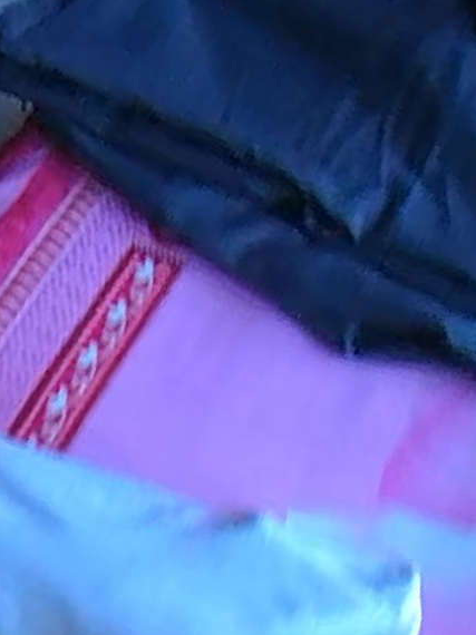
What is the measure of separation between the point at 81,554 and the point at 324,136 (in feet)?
1.008

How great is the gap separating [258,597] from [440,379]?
0.147 m

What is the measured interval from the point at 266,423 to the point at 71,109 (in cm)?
24.9

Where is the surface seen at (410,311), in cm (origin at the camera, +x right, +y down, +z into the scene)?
(9.5, -0.4, 44.9)

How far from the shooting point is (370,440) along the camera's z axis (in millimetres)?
447

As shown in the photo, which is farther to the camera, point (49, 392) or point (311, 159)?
point (311, 159)

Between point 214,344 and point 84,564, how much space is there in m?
0.142

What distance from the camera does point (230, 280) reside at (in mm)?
501

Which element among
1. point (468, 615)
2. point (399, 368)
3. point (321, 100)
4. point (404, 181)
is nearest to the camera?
point (468, 615)

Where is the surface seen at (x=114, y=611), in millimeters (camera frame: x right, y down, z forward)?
(-61, 145, 420)

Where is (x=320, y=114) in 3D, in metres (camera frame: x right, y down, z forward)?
(0.058, -0.142, 0.568)

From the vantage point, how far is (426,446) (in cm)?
43.7

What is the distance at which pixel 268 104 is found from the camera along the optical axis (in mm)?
587

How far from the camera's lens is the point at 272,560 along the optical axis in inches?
16.15

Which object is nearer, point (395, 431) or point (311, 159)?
point (395, 431)

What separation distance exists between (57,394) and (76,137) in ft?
0.570

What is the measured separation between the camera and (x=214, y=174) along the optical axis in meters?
0.499

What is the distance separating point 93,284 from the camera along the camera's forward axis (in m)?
0.511

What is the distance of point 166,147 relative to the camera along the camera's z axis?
516mm

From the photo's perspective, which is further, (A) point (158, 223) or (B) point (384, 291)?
(A) point (158, 223)

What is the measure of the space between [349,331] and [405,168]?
0.385 ft

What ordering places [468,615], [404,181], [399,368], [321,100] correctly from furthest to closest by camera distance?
1. [321,100]
2. [404,181]
3. [399,368]
4. [468,615]

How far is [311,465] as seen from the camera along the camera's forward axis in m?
0.453
